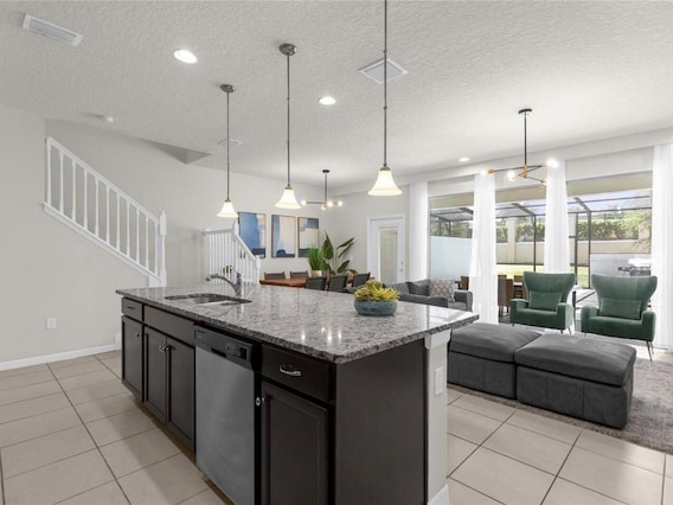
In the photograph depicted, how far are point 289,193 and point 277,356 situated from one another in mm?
1967

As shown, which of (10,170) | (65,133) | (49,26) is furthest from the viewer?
(65,133)

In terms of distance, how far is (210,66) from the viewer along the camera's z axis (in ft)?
9.91

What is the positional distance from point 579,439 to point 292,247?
6.27 metres

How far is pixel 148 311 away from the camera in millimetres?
2658

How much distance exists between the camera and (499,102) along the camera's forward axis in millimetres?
3757

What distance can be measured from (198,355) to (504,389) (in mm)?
2572

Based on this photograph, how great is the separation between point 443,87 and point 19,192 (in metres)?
4.63

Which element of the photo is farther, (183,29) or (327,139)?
(327,139)

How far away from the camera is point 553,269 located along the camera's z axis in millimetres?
5456

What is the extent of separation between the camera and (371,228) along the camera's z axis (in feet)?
26.7

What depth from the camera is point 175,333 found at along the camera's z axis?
7.46ft

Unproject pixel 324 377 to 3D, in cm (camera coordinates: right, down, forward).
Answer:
(-5, 46, 132)

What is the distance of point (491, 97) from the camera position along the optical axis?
11.9 feet

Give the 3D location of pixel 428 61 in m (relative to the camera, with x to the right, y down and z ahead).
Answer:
(0.75, -1.56, 2.91)

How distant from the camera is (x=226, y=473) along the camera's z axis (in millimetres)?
1802

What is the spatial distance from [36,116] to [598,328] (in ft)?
23.1

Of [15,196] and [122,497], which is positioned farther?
[15,196]

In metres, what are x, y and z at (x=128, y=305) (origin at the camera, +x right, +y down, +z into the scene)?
(-1.74, 0.44, 3.01)

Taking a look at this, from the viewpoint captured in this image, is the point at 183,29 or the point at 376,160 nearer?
the point at 183,29

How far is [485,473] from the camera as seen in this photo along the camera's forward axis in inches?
82.2

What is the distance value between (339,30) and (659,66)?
2750mm

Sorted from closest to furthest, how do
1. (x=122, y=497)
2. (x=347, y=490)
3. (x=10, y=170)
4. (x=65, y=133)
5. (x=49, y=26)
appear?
(x=347, y=490)
(x=122, y=497)
(x=49, y=26)
(x=10, y=170)
(x=65, y=133)
